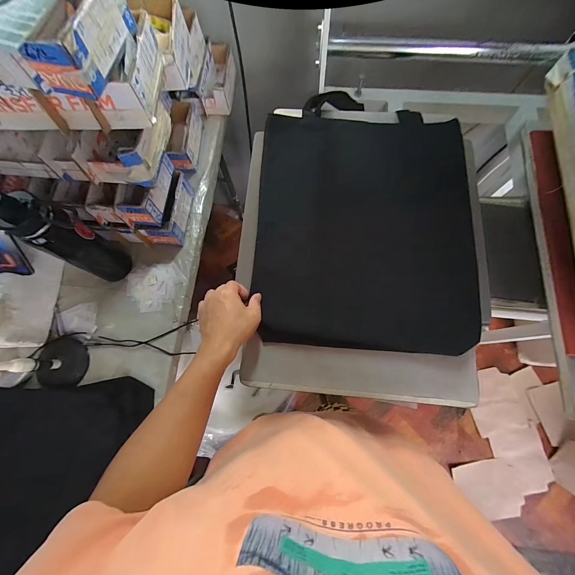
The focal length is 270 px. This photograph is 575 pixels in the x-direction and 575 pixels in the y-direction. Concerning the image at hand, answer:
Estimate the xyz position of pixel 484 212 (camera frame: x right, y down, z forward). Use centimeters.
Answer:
(45.6, -17.3, 63.4)

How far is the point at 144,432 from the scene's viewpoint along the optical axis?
0.32 meters

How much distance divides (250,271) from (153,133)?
304 mm

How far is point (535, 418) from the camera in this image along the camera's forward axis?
1.25m

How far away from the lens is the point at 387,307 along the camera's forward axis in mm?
476

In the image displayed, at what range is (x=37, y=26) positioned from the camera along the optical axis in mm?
304

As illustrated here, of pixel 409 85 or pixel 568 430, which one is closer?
pixel 409 85

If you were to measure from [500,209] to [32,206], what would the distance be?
0.88m

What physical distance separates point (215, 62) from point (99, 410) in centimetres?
97.0

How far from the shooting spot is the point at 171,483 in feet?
1.01

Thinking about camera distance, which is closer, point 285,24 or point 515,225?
point 515,225

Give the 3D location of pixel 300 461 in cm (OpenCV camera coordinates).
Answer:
(1.5, 19.5, 30.7)

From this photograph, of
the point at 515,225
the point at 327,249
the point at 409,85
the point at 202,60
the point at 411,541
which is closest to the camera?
the point at 411,541

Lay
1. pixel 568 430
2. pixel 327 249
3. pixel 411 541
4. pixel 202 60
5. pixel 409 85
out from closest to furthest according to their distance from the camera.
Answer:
pixel 411 541 < pixel 327 249 < pixel 202 60 < pixel 409 85 < pixel 568 430

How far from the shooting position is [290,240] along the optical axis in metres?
0.51

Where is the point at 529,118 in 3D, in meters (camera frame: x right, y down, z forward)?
(0.626, -0.436, 0.706)

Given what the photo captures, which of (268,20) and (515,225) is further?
(268,20)

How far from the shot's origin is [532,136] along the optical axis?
0.57 metres

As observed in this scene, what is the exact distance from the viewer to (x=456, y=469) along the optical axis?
1.23 meters

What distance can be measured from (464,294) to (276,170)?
41.3 cm

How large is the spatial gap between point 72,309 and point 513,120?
1226 millimetres

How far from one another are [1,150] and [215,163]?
422 millimetres

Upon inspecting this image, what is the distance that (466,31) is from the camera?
27.24 inches
